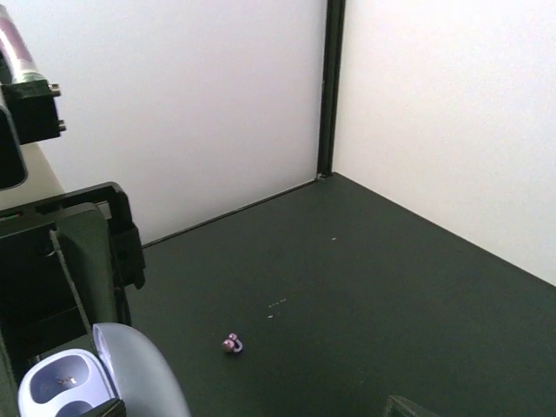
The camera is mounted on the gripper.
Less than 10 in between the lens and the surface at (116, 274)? Yes
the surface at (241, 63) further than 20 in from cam Yes
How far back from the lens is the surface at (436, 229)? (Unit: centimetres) 76.2 cm
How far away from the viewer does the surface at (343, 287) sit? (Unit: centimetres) 62.1 cm
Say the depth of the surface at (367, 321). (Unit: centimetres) 56.3 cm
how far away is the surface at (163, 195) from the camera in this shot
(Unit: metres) 0.747 m
